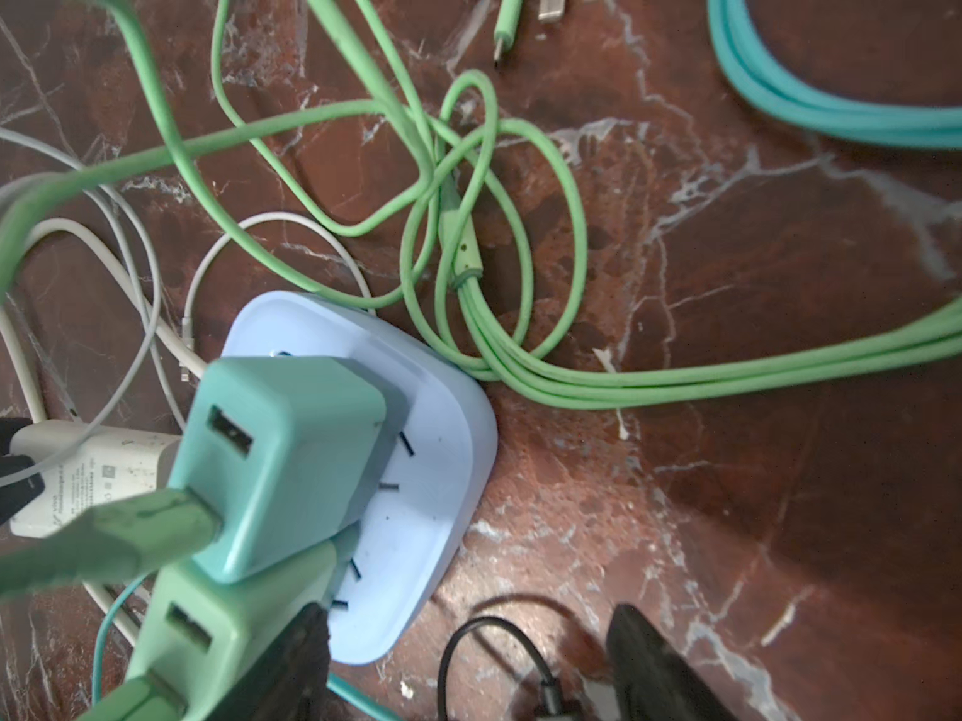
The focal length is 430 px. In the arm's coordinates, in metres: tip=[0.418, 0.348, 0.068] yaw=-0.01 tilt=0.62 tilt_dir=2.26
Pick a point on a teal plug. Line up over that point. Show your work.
Teal plug: at (296, 423)
Spot straight below the gripper: (525, 539)
Gap right in the picture: about -0.023 m
Gap up in the picture: about 0.043 m
Picture right, in the arm's axes = (cos(yaw), sin(yaw)) = (cos(-0.01), sin(-0.01)) = (1.000, -0.010)
Picture up, in the arm's axes = (-sin(yaw), cos(yaw)) = (0.010, 1.000)
Move = gap right * picture right + gap up * picture up = -0.023 * (1.000, -0.010) + 0.043 * (0.010, 1.000) = (-0.023, 0.043) m
New position = tip + move = (0.418, 0.348) + (-0.023, 0.043) = (0.395, 0.391) m
Length of the move = sqrt((-0.023)^2 + 0.043^2) = 0.049 m
Lined up to begin with (within 0.02 m)? 0.049 >= 0.02, so no
